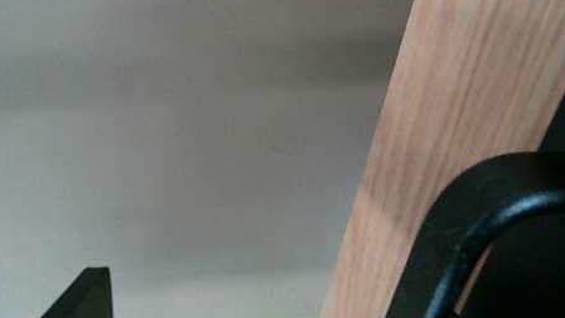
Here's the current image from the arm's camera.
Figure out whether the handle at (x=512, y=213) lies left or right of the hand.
right

